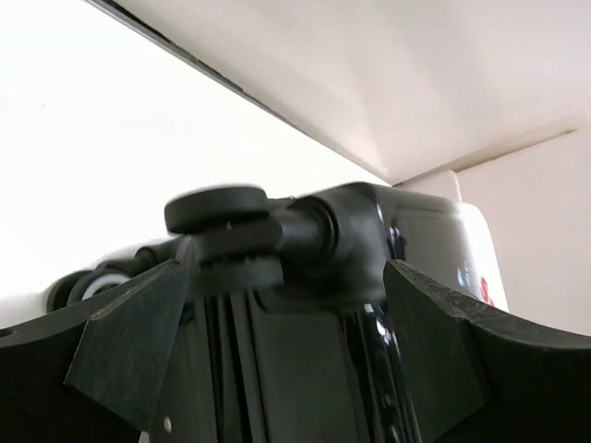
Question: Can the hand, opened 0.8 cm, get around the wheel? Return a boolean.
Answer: false

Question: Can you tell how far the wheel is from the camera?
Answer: about 16.3 cm

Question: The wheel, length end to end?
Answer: about 4.9 cm

